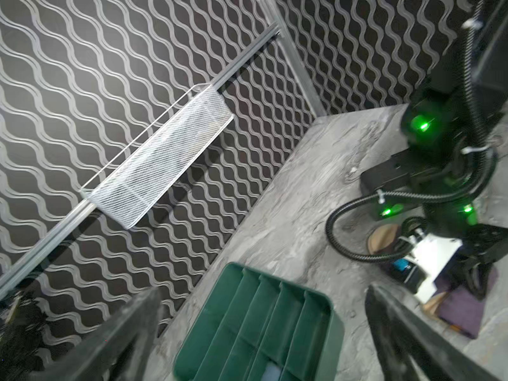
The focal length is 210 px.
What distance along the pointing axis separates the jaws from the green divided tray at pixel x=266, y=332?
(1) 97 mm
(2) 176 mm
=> (2) 176 mm
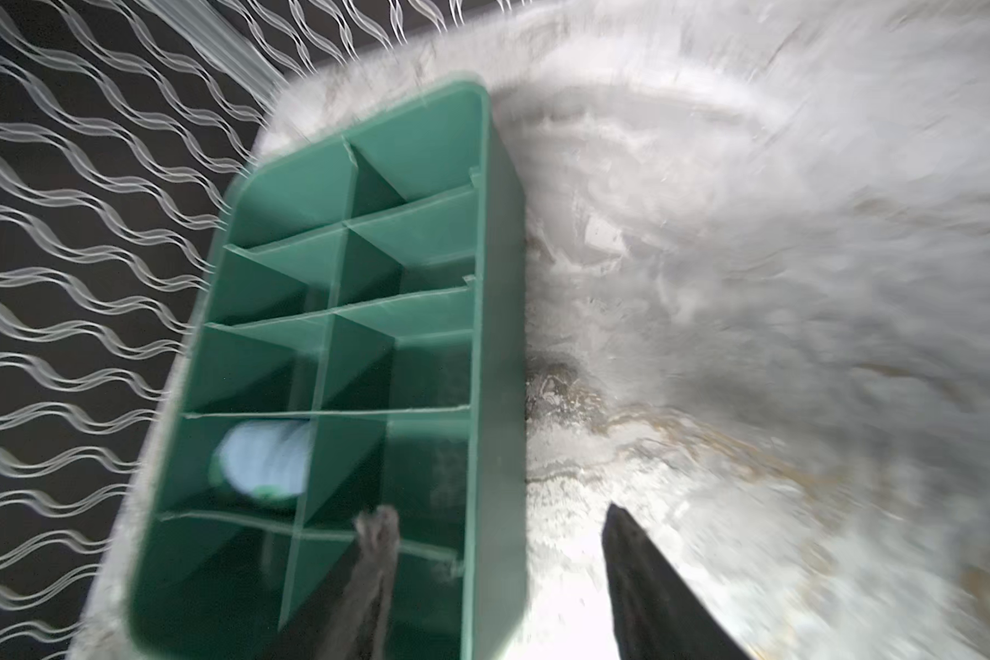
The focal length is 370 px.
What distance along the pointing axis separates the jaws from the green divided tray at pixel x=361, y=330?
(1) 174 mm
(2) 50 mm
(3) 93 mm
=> (1) 174 mm
